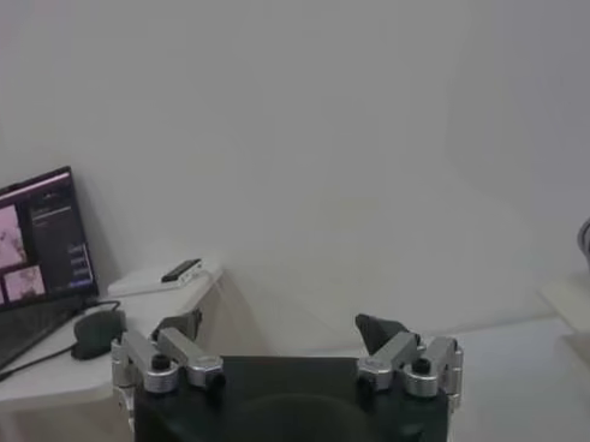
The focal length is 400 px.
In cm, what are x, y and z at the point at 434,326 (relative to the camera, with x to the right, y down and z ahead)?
(23.0, 17.5, 67.4)

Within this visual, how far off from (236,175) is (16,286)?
52.3 cm

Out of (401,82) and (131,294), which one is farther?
(131,294)

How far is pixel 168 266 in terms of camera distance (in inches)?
28.56

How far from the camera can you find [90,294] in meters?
0.725

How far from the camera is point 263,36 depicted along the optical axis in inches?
24.34

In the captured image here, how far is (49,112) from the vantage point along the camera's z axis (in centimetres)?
71.7

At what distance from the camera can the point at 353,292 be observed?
68.8cm

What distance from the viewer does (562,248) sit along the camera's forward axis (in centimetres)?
61.3

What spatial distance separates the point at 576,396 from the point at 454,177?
12.43 inches

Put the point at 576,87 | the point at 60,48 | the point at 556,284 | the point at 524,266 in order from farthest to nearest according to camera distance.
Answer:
the point at 60,48, the point at 524,266, the point at 576,87, the point at 556,284

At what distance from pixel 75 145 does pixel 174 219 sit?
0.795 ft

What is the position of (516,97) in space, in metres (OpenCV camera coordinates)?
(0.309, -0.173, 0.577)

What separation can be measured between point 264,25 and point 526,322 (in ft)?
2.014

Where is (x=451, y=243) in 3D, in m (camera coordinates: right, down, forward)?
(0.244, 0.035, 0.641)

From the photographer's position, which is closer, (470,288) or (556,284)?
(556,284)

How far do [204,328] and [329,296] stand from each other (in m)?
0.256

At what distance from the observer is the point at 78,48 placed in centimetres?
67.7

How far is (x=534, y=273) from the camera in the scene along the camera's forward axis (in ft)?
2.060

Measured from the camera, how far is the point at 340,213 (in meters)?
0.661

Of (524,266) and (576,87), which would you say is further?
(524,266)

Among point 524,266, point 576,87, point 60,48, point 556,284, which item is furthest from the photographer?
point 60,48

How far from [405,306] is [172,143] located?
0.491 m
